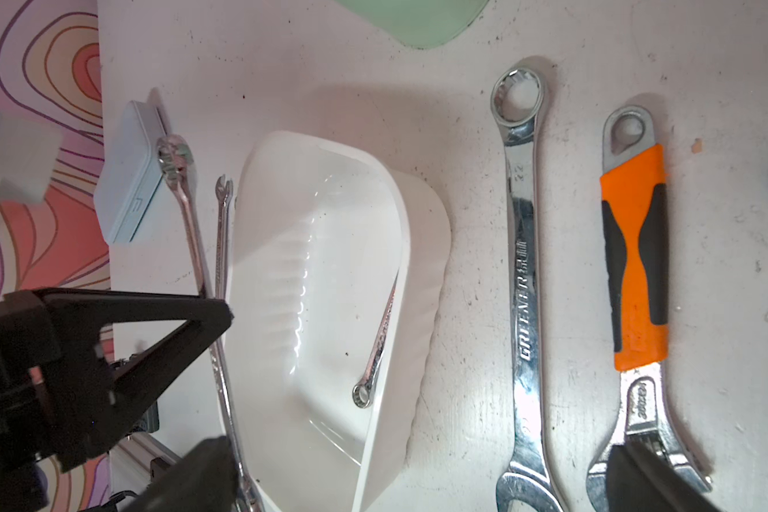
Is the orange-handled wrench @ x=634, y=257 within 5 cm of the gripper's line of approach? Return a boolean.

false

